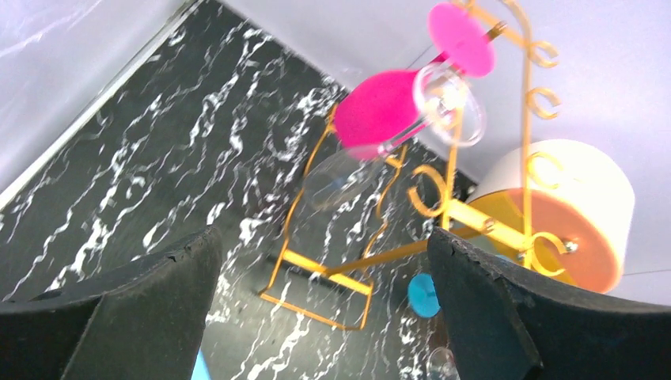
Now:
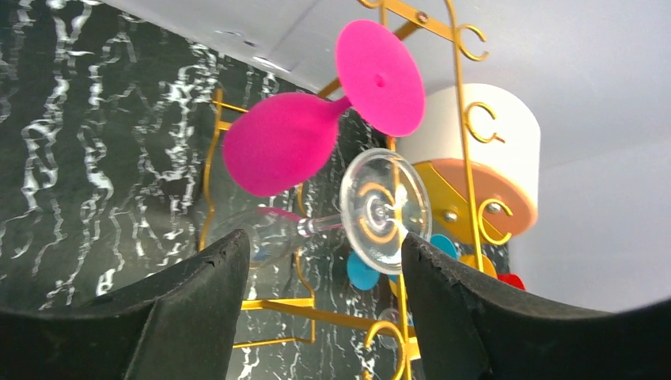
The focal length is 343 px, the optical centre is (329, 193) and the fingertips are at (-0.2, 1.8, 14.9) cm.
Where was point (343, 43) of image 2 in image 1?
[433, 14]
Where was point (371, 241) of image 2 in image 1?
[436, 117]
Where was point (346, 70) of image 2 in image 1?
[435, 31]
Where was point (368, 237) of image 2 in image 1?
[432, 115]
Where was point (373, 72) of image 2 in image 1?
[454, 36]
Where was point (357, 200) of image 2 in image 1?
[427, 95]
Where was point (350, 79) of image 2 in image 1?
[438, 37]
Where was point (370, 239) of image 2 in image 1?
[435, 116]
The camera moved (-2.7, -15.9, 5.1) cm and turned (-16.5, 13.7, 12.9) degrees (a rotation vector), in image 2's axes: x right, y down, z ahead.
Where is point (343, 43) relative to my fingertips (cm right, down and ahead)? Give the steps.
Same point in image 1: (433, 14)
Lens distortion: small
Corrected for the turn = (433, 14) rotated by (16.5, -13.7, -12.9) degrees = (299, -143)
Disparity in y = -143 - 43 = -186 px
Pixels from centre = -143 - 193 = -336 px
Depth = (focal length × move down - pixels from centre × move ahead) / disparity = (343 × (-15.9) - (-336) × 5.1) / (-186) = (-5453.7 - (-1713.6)) / (-186) = -3740.1 / (-186) = 20.1 cm
Right of the camera = (x - centre x) × depth / focal length = (343 - 329) × 20.1 / 343 = 0.8 cm
Down from the camera = (y - centre y) × depth / focal length = (43 - 193) × 20.1 / 343 = -8.8 cm
From the fingertips = (right, down, depth) - fingertips = (0.8, -8.8, 20.1) - (-0.2, 1.8, 14.9) = (1.0, -10.6, 5.2) cm
Would the fingertips close on that exact spot? no
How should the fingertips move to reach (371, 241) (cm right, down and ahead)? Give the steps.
Same point in image 1: (436, 117)
Lens distortion: small
Corrected for the turn = (436, 117) rotated by (16.5, -13.7, -12.9) degrees = (326, -6)
Disparity in y = -6 - 241 = -247 px
Pixels from centre = -6 - 193 = -199 px
Depth = (focal length × move down - pixels from centre × move ahead) / disparity = (343 × (-15.9) - (-199) × 5.1) / (-247) = (-5453.7 - (-1014.9)) / (-247) = -4438.8 / (-247) = 18.0 cm
Right of the camera = (x - centre x) × depth / focal length = (371 - 329) × 18.0 / 343 = 2.2 cm
Down from the camera = (y - centre y) × depth / focal length = (241 - 193) × 18.0 / 343 = 2.5 cm
From the fingertips = (right, down, depth) - fingertips = (2.2, 2.5, 18.0) - (-0.2, 1.8, 14.9) = (2.4, 0.7, 3.1) cm
Would the fingertips close on that exact spot? no
